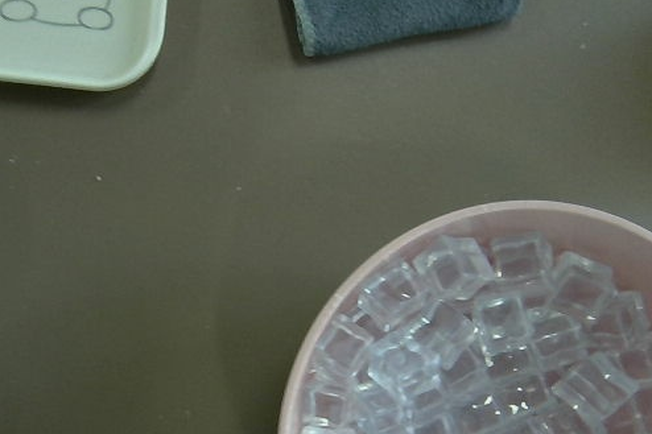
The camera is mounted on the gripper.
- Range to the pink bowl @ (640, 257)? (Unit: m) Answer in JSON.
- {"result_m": 0.248}
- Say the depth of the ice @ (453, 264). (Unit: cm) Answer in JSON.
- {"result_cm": 25.3}
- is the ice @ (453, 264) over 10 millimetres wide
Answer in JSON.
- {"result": true}
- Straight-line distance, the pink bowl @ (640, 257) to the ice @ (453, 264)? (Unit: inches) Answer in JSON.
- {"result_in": 2.9}
